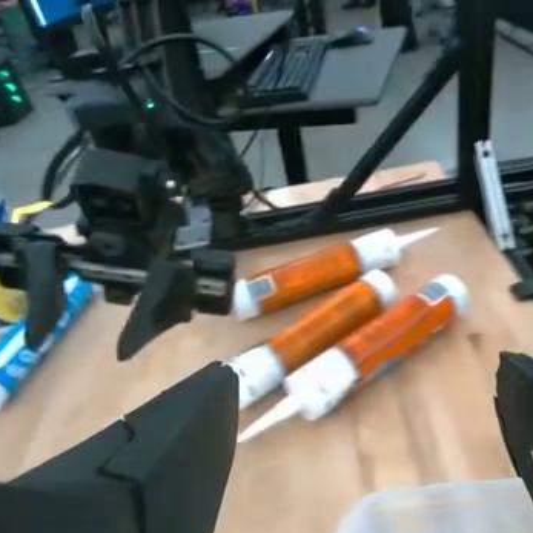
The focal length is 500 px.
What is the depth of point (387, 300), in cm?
55.6
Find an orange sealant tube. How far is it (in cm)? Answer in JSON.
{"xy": [355, 361], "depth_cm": 47.9}
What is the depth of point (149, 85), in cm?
47.9
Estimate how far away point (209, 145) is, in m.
0.640
